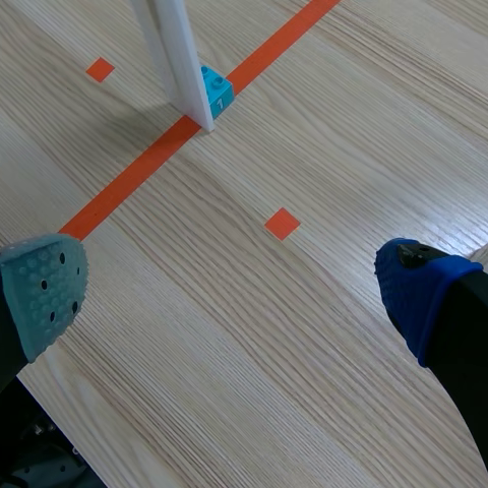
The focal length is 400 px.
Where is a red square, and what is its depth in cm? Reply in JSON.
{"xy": [281, 224], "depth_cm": 30.0}
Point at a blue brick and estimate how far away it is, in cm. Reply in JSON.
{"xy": [218, 86], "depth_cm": 31.8}
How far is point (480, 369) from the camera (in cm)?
7.9
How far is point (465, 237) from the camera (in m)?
0.290
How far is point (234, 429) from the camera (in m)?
0.260
